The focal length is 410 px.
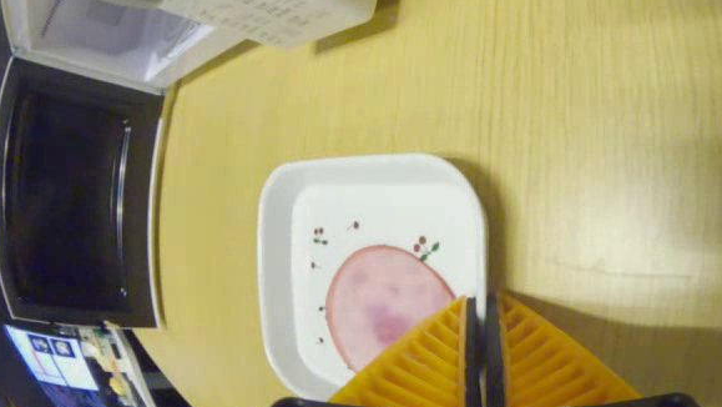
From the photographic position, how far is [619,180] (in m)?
0.109

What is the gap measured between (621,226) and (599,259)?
0.050 ft

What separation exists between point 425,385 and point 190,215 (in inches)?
13.74

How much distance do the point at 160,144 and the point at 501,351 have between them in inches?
19.57

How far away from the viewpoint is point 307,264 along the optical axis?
226 mm

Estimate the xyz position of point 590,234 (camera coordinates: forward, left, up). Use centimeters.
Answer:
(11.7, -7.6, -1.4)

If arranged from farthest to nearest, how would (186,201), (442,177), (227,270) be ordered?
(186,201), (227,270), (442,177)

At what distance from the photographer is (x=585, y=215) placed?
0.387ft

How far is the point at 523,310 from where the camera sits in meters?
0.126

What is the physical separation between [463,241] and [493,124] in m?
0.055

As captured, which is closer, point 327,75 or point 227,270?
point 327,75

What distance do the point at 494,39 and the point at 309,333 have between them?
202mm

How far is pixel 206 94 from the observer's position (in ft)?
1.231

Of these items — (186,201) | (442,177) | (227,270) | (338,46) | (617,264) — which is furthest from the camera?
(186,201)

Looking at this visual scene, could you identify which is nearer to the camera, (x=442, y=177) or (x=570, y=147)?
(x=570, y=147)

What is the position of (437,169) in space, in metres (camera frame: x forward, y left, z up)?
(0.150, -0.029, 0.015)

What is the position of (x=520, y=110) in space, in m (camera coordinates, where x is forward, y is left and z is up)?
(0.134, -0.058, 0.039)

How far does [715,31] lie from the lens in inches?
3.10

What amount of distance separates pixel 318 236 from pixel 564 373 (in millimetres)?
153

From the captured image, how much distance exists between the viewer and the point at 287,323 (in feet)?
0.760

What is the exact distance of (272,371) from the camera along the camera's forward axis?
27.9 cm

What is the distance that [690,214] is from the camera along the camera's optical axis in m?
0.093

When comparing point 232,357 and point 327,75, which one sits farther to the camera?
point 232,357
